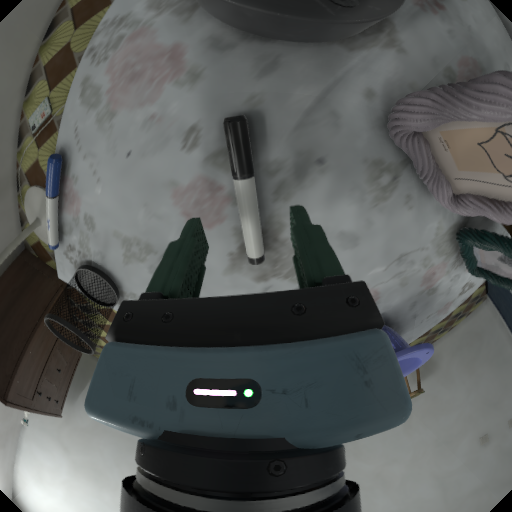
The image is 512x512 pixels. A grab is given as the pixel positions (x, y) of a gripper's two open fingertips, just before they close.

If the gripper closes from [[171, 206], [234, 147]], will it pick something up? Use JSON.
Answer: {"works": false, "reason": "finger_hits_object"}

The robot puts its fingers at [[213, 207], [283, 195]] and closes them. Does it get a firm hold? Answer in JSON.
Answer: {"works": true}

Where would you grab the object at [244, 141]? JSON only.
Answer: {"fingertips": [[224, 197], [269, 191]]}

